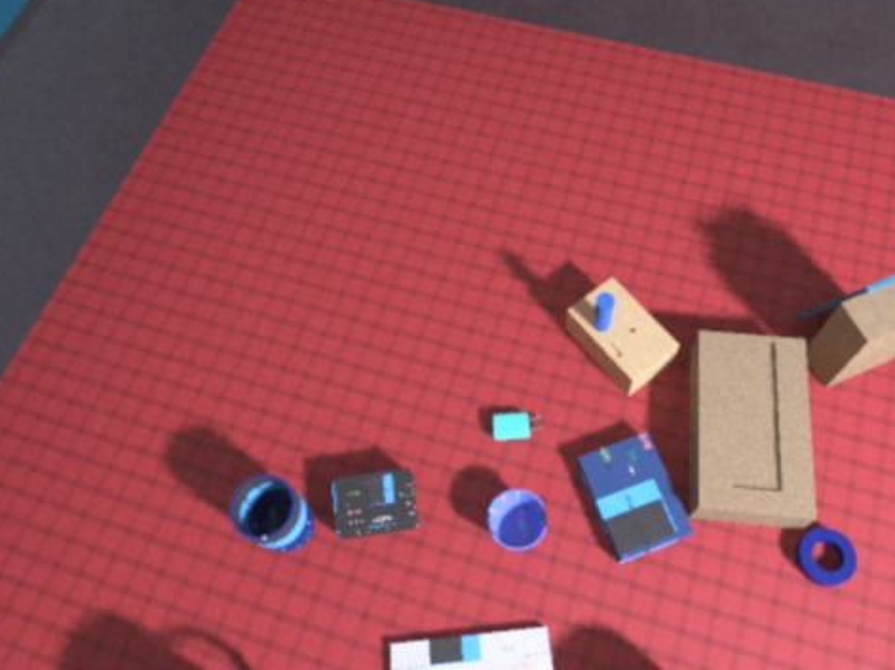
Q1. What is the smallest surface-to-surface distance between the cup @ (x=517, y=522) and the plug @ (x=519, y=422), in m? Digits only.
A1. 0.073

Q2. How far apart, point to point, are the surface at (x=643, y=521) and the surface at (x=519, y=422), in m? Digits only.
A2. 0.168

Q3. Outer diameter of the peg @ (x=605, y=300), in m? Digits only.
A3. 0.020

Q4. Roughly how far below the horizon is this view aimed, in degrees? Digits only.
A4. 65

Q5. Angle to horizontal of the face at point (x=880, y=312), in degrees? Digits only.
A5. 0

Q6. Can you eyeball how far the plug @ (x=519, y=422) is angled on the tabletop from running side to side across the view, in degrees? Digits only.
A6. 2

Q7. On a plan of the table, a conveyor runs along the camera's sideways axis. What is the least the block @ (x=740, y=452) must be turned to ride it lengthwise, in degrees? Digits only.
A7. 82

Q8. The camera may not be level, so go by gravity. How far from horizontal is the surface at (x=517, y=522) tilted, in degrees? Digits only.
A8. 0

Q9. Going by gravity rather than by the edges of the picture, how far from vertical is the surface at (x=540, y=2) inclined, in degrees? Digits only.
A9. 0

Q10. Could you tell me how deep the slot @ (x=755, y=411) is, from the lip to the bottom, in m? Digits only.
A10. 0.005

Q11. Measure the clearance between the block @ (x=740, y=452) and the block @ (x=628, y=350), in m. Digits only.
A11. 0.021

